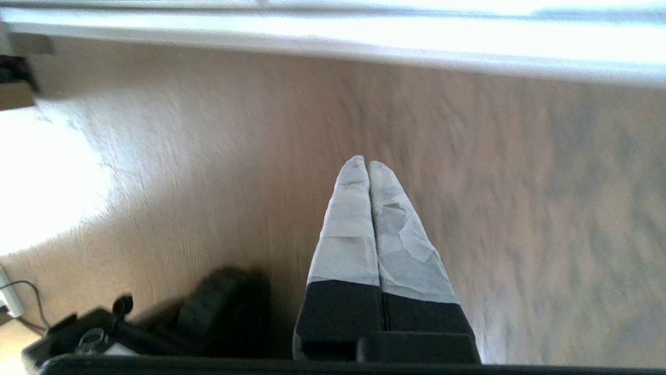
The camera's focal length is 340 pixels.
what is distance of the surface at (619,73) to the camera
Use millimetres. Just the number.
227
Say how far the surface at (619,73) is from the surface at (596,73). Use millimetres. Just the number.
13
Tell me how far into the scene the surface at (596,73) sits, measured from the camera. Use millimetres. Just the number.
232
